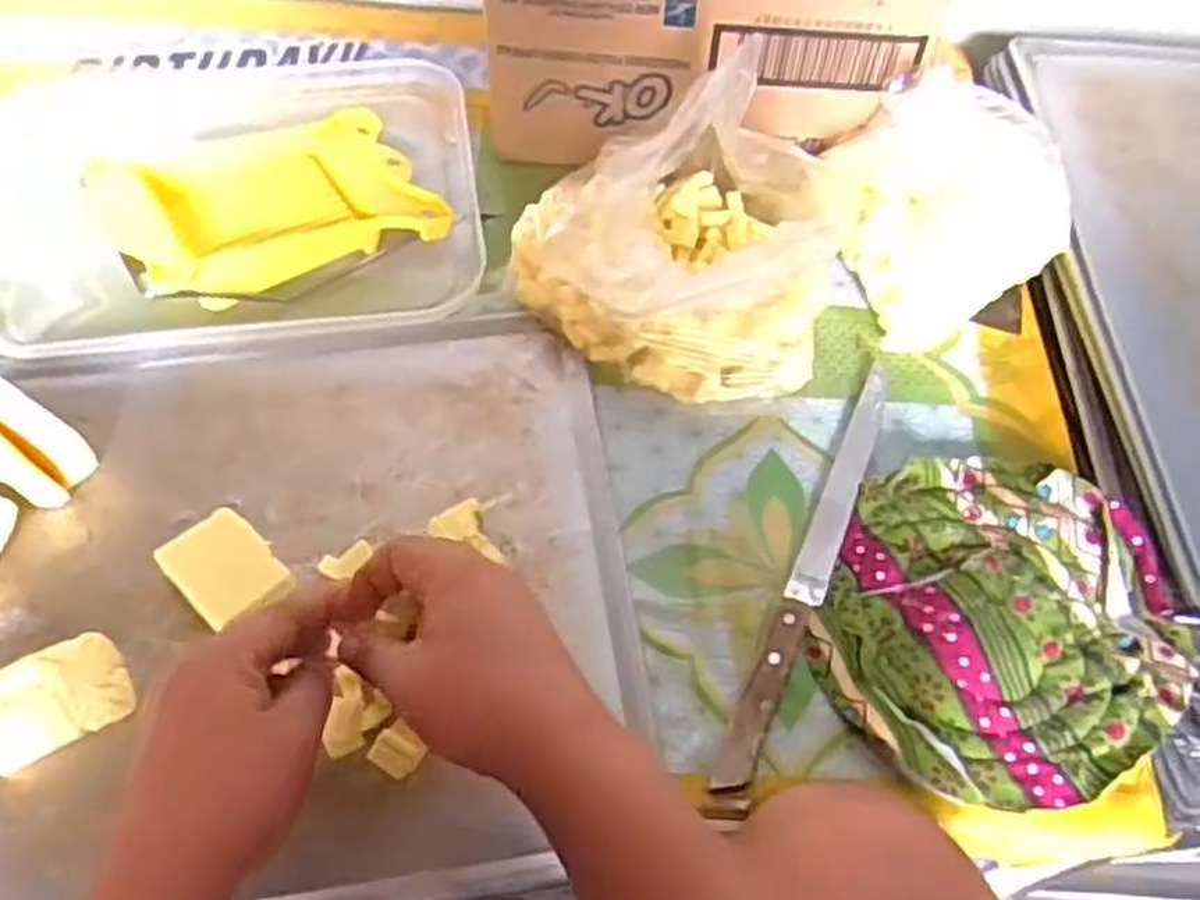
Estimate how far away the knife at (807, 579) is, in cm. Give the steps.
Edge pixels: (886, 382), (722, 794)
Physical size across the view ≈ 23.5 cm
Size in pixels = sqrt((886 - 722)^2 + (794 - 382)^2) = 443 px
Focal length ≈ 970 px
Distance = focal length * physical size / size in pixels = 970 * 23.5 / 443 = 51.5 cm
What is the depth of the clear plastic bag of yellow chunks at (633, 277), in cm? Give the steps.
Edge pixels: (574, 348), (822, 163)
Physical size across the view ≈ 17.5 cm
Size in pixels = sqrt((822 - 574)^2 + (348 - 163)^2) = 309 px
Distance = focal length * physical size / size in pixels = 970 * 17.5 / 309 = 54.9 cm
